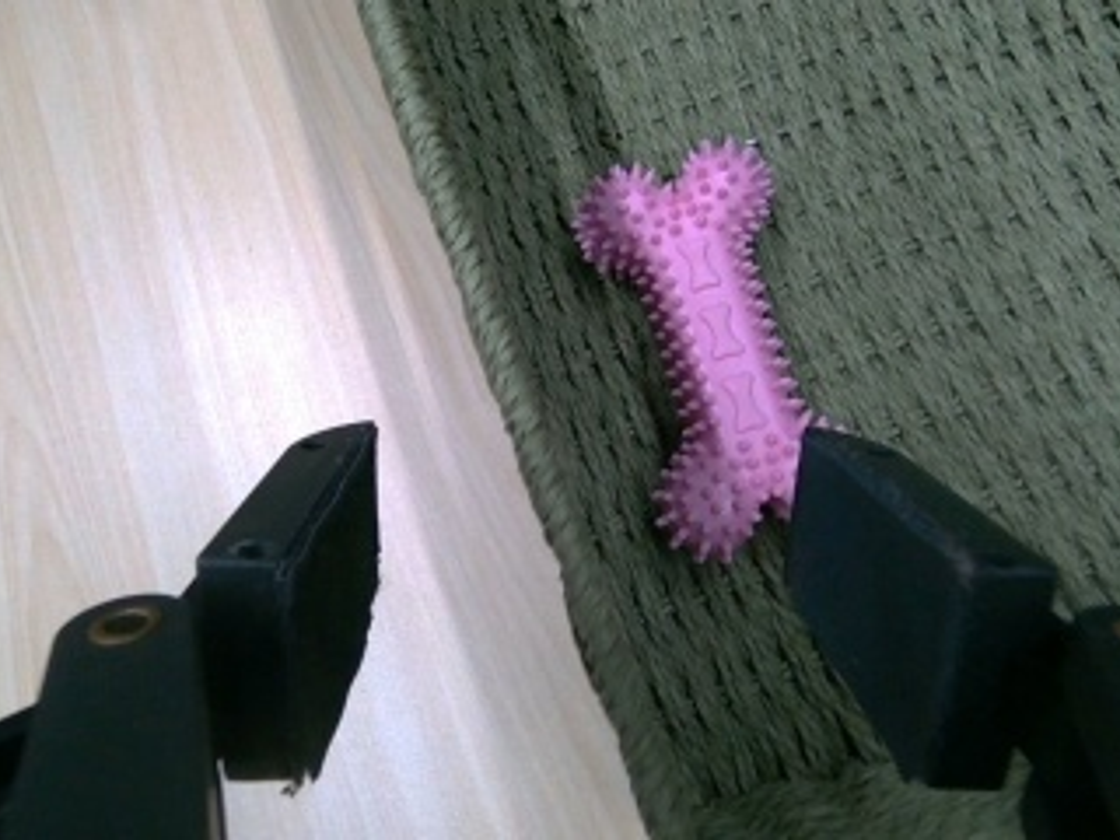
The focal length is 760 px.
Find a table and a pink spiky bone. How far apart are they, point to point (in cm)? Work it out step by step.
Table: at (85, 264), depth ≈ 27.9 cm
Pink spiky bone: at (715, 351), depth ≈ 20.7 cm
Offset across the image ≈ 21.6 cm
Depth offset = 27.9 − 20.7 = 7.2 cm
Distance = √(offset across the image² + depth offset²) = √(21.6² + 7.2²) = 22.8 cm
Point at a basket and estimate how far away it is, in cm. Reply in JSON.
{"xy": [995, 211], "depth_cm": 23.3}
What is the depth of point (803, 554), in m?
0.096
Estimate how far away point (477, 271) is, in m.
0.126
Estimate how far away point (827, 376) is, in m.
0.230
